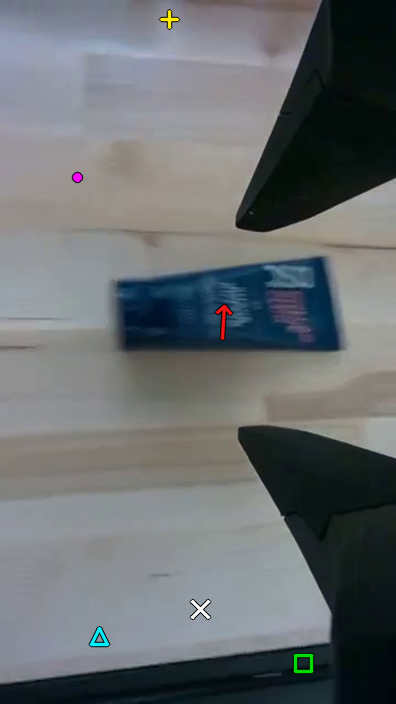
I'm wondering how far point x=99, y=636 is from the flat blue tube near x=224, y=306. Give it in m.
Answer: 0.141 m
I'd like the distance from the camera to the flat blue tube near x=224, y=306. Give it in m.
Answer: 0.141 m
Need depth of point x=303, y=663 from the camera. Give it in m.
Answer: 0.148 m
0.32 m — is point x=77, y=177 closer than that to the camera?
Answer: yes
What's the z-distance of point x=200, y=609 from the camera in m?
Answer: 0.147 m
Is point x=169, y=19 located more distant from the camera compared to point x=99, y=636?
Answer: yes
